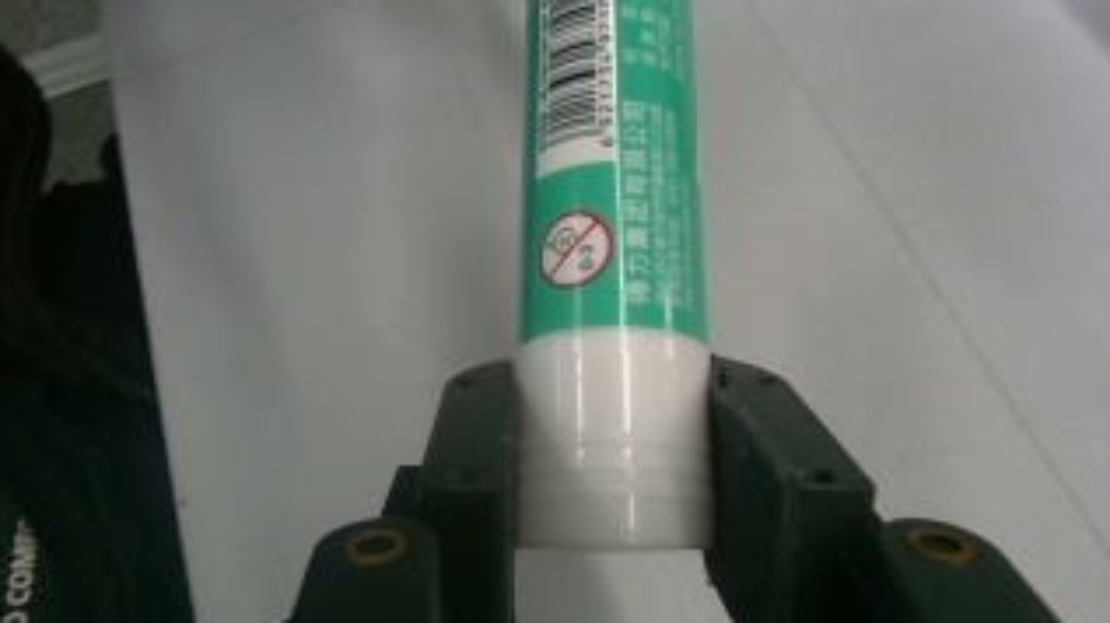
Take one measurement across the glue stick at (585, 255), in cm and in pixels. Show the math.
Real size: about 2.2 cm
Edges: (523, 255), (702, 255)
Size in the image = 702 - 523 = 179 px
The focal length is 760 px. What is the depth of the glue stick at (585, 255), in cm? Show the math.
Distance = focal length * real size / size in the image = 760 * 2.2 / 179 = 9.3 cm
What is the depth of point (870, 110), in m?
0.216
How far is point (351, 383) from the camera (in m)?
0.202
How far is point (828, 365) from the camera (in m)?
0.190
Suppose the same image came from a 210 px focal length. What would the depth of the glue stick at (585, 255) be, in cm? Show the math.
Distance = focal length * real size / size in the image = 210 * 2.2 / 179 = 2.6 cm
